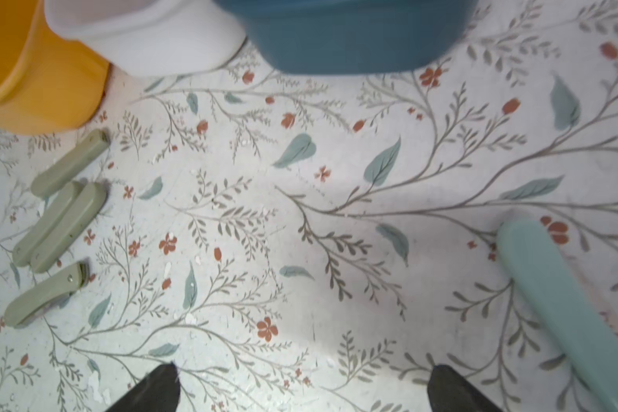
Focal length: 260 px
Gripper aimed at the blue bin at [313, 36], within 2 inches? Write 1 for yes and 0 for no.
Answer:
0
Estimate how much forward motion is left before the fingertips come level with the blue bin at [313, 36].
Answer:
11.0 centimeters.
